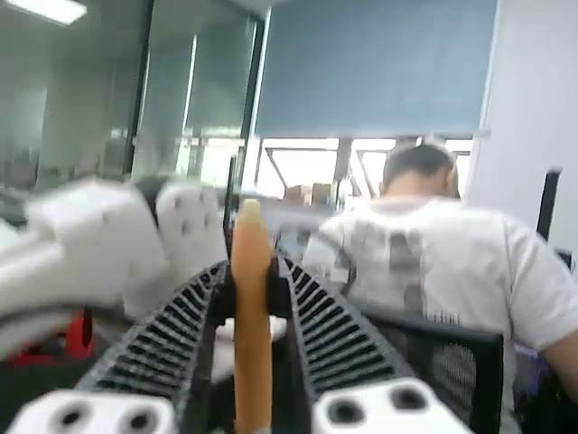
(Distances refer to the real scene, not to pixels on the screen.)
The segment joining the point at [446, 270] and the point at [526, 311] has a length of 13.6 centimeters.
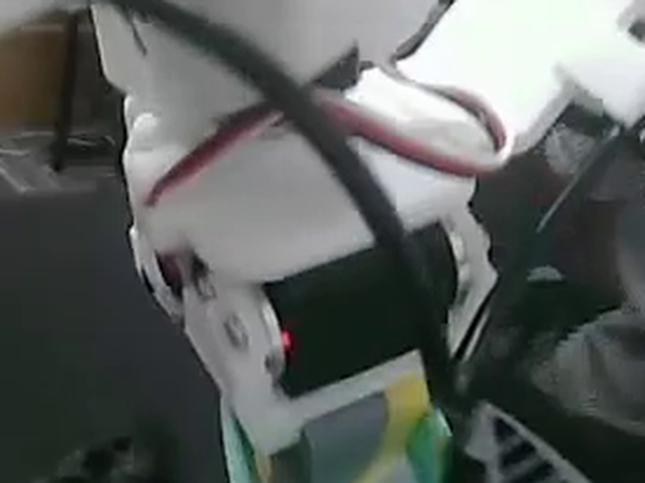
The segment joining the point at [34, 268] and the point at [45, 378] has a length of 10.8 centimeters.
